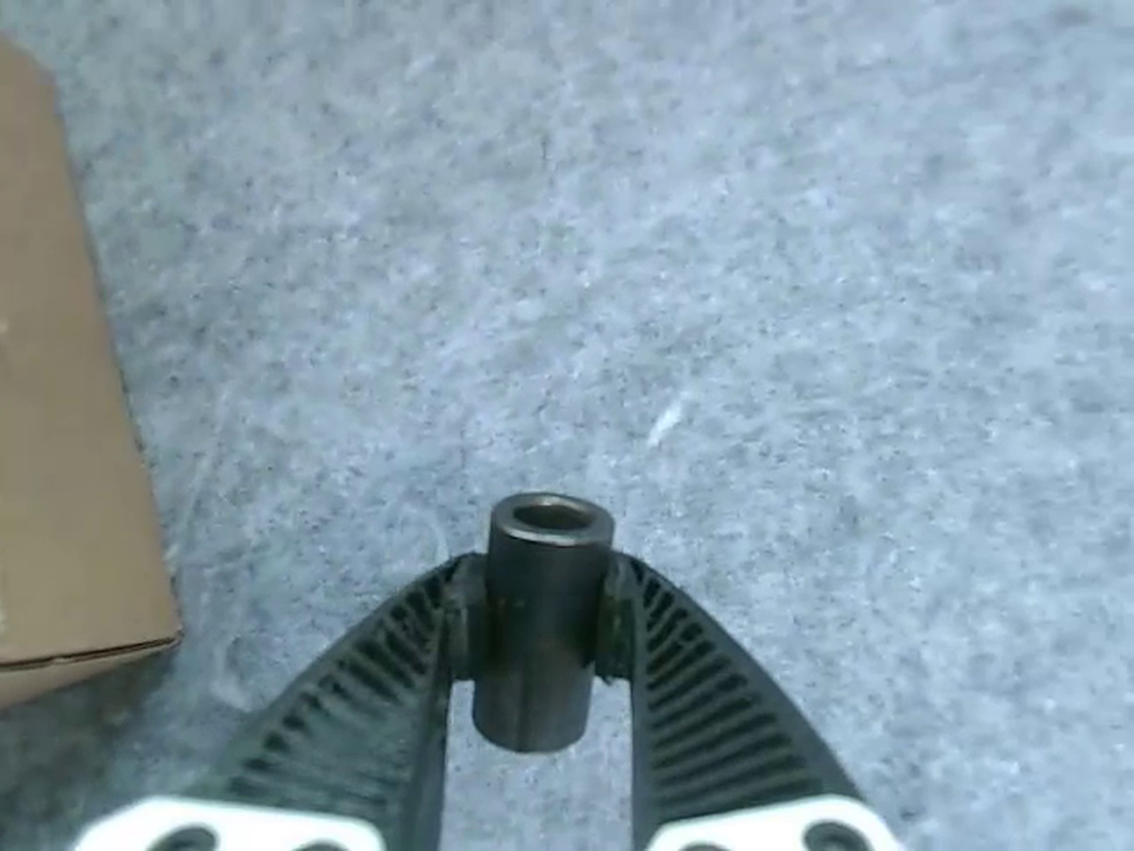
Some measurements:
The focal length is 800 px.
depth of the sleeve: 12 cm.
length estimate for the sleeve: 4 cm.
